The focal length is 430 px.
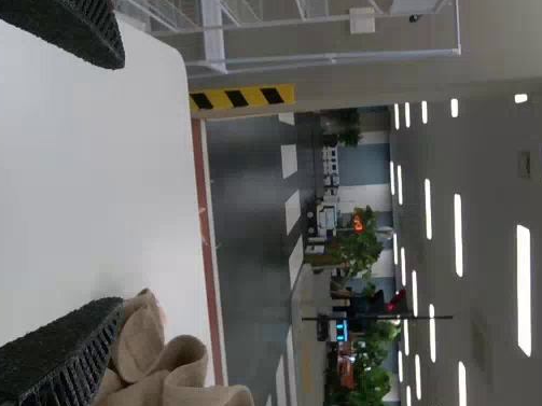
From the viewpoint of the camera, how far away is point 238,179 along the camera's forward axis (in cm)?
417.3

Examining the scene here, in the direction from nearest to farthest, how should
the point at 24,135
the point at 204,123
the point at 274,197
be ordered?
the point at 24,135 → the point at 204,123 → the point at 274,197

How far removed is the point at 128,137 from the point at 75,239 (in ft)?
0.49

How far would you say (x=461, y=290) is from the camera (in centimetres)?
655.2

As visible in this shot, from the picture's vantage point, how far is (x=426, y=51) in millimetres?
1775

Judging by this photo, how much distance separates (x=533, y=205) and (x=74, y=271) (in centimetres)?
420.9

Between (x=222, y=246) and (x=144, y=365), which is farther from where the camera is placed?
(x=222, y=246)

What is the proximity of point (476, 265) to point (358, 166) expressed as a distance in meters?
5.38

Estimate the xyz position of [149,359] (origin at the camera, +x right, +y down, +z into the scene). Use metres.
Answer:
(-0.131, 0.169, 0.474)

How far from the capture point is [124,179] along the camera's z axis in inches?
19.35

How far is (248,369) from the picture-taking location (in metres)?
4.22

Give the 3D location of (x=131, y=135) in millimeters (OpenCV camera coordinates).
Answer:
(-165, -81, 510)

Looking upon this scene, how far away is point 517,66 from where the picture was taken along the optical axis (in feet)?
6.28

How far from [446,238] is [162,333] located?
7662mm

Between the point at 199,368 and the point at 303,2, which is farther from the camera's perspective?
the point at 303,2

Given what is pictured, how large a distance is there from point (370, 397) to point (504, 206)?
24.000ft

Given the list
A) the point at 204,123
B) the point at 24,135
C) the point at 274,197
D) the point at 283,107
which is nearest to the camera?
the point at 24,135

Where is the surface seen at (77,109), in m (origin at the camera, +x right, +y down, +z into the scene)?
(-0.184, -0.090, 0.408)

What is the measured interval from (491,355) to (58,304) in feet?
19.73

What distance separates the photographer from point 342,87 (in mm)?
2097

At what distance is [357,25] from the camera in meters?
2.03

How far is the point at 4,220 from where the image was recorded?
324 mm

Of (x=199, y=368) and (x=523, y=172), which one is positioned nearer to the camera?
(x=199, y=368)
